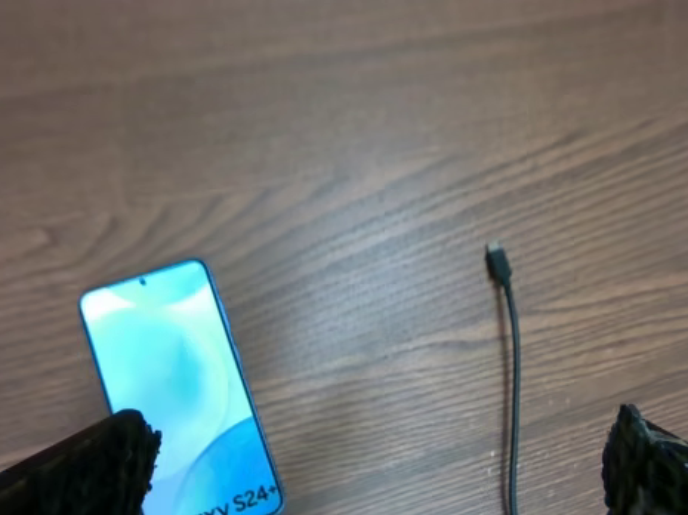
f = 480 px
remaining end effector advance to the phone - 16.9 cm
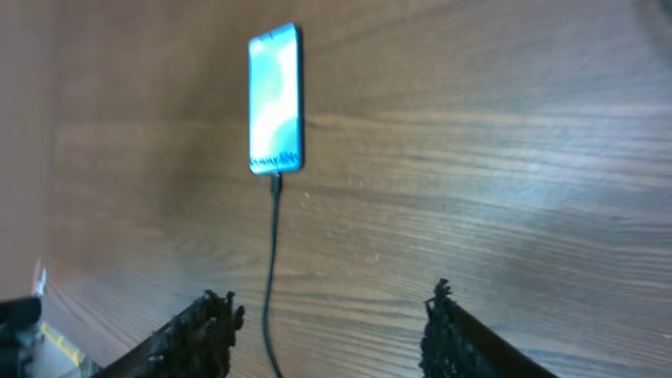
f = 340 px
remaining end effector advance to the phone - 30.4 cm
